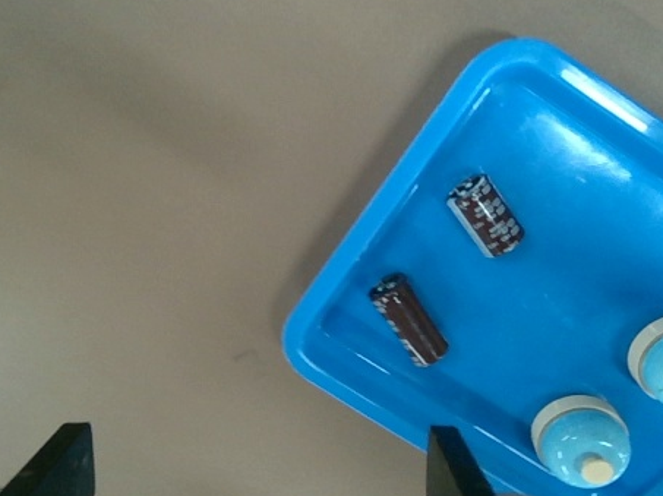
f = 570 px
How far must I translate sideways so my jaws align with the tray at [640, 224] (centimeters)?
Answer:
23.2 centimeters to the right
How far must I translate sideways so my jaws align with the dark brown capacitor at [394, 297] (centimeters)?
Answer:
7.5 centimeters to the right
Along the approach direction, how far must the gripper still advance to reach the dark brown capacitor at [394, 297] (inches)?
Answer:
8.3 inches
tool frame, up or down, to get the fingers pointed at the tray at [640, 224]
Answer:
up
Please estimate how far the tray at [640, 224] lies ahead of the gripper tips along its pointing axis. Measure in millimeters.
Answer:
205 millimeters
